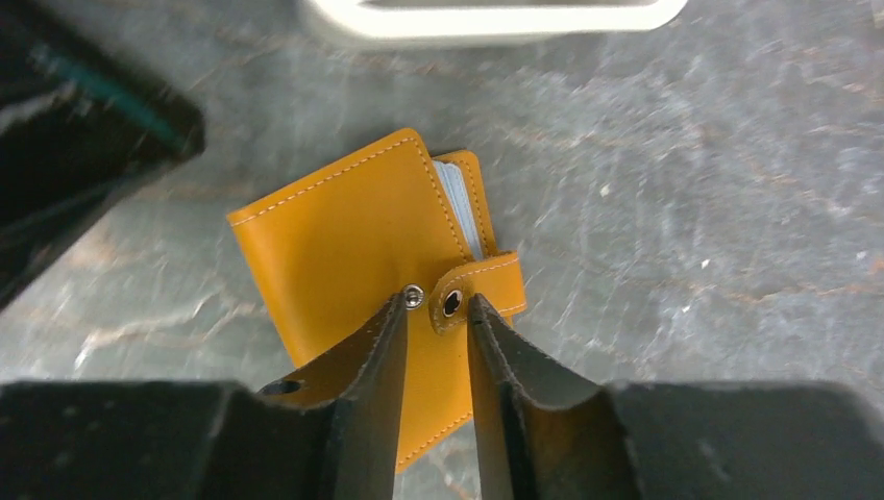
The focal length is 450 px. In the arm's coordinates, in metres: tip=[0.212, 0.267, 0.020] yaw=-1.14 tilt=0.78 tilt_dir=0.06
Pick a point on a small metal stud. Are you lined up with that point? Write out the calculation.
Small metal stud: pixel (413, 291)
Spot straight below the gripper: (434, 302)
Offset right in the image ≈ -0.007 m
Offset up in the image ≈ 0.004 m
Image right, in the arm's axes = (cos(yaw), sin(yaw)) = (cos(-1.14), sin(-1.14)) = (0.418, -0.909)
Image up, in the arm's axes = (-sin(yaw), cos(yaw)) = (0.909, 0.418)
Move = offset right × image right + offset up × image up = -0.007 × (0.418, -0.909) + 0.004 × (0.909, 0.418) = (0.001, 0.008) m
Target = tip + move = (0.212, 0.267) + (0.001, 0.008) = (0.213, 0.275) m
Distance to move = √(0.001² + 0.008²) = 0.008 m
Lined up (within 0.02 m)? 0.008 < 0.02, so yes
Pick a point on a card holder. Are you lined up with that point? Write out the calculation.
Card holder: pixel (372, 228)
Spot straight below the gripper: (434, 302)
Offset right in the image ≈ -0.019 m
Offset up in the image ≈ 0.025 m
Image right, in the arm's axes = (cos(yaw), sin(yaw)) = (cos(-1.14), sin(-1.14)) = (0.418, -0.909)
Image up, in the arm's axes = (-sin(yaw), cos(yaw)) = (0.909, 0.418)
Move = offset right × image right + offset up × image up = -0.019 × (0.418, -0.909) + 0.025 × (0.909, 0.418) = (0.015, 0.028) m
Target = tip + move = (0.212, 0.267) + (0.015, 0.028) = (0.227, 0.295) m
Distance to move = √(0.015² + 0.028²) = 0.032 m
Lined up (within 0.02 m)? 0.032 ≥ 0.02, so no
